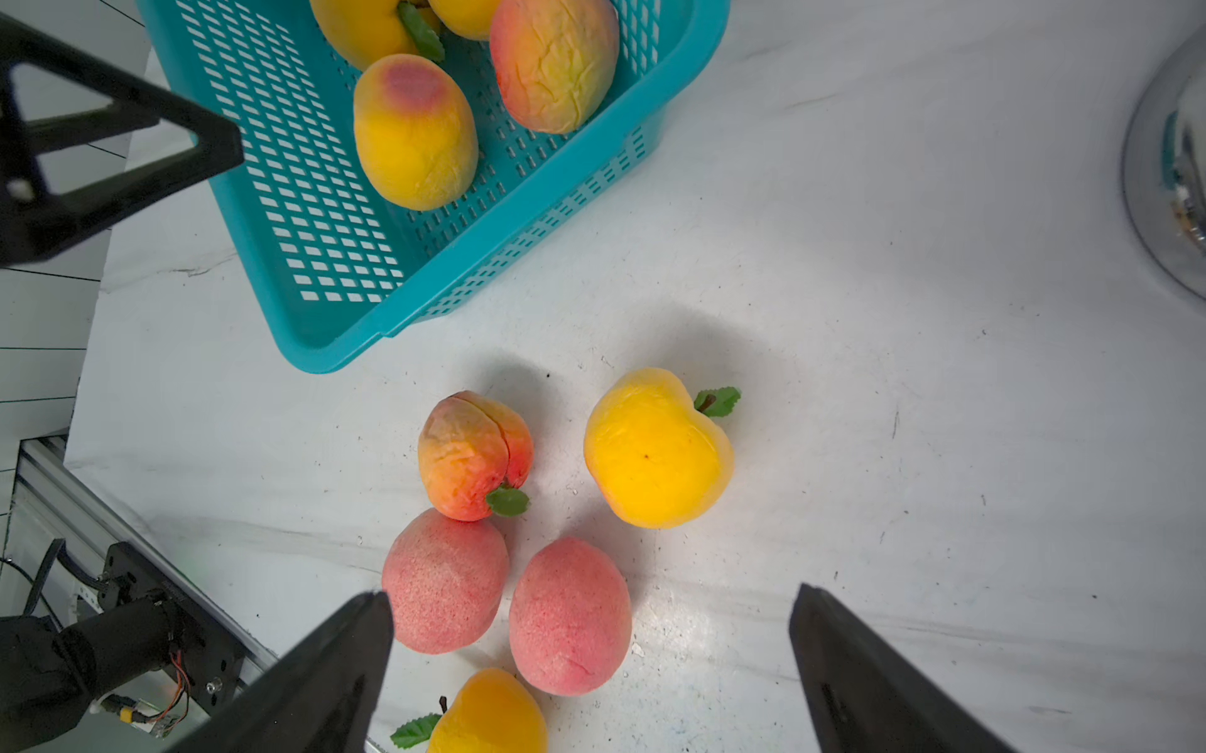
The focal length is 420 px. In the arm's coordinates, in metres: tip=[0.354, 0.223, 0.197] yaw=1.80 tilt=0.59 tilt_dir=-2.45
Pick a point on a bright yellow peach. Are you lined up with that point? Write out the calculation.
Bright yellow peach: at (416, 137)
Where the gripper would land: (656, 503)
Error right in the picture ≈ -0.136 m
Error up in the picture ≈ 0.187 m
Picture right, in the arm's axes = (cos(yaw), sin(yaw)) = (cos(1.80), sin(1.80)) = (-0.227, 0.974)
Picture up, in the arm's axes = (-sin(yaw), cos(yaw)) = (-0.974, -0.227)
Move = error right × picture right + error up × picture up = -0.136 × (-0.227, 0.974) + 0.187 × (-0.974, -0.227) = (-0.151, -0.175) m
New position = tip + move = (0.354, 0.223) + (-0.151, -0.175) = (0.203, 0.048) m
Distance to move = √((-0.151)² + (-0.175)²) = 0.231 m
Lined up (within 0.02 m)? 0.231 ≥ 0.02, so no
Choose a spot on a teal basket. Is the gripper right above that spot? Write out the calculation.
Teal basket: at (353, 265)
Where the gripper would land: (656, 503)
Error right in the picture ≈ -0.200 m
Error up in the picture ≈ 0.128 m
Picture right, in the arm's axes = (cos(yaw), sin(yaw)) = (cos(1.80), sin(1.80)) = (-0.227, 0.974)
Picture up, in the arm's axes = (-sin(yaw), cos(yaw)) = (-0.974, -0.227)
Move = error right × picture right + error up × picture up = -0.200 × (-0.227, 0.974) + 0.128 × (-0.974, -0.227) = (-0.079, -0.224) m
New position = tip + move = (0.354, 0.223) + (-0.079, -0.224) = (0.275, -0.001) m
Distance to move = √((-0.079)² + (-0.224)²) = 0.238 m
Lined up (within 0.02 m)? 0.238 ≥ 0.02, so no
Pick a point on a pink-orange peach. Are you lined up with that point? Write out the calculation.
Pink-orange peach: at (446, 563)
Where the gripper would land: (656, 503)
Error right in the picture ≈ -0.122 m
Error up in the picture ≈ -0.042 m
Picture right, in the arm's axes = (cos(yaw), sin(yaw)) = (cos(1.80), sin(1.80)) = (-0.227, 0.974)
Picture up, in the arm's axes = (-sin(yaw), cos(yaw)) = (-0.974, -0.227)
Move = error right × picture right + error up × picture up = -0.122 × (-0.227, 0.974) + (-0.042) × (-0.974, -0.227) = (0.069, -0.109) m
New position = tip + move = (0.354, 0.223) + (0.069, -0.109) = (0.423, 0.114) m
Distance to move = √(0.069² + (-0.109)²) = 0.129 m
Lined up (within 0.02 m)? 0.129 ≥ 0.02, so no
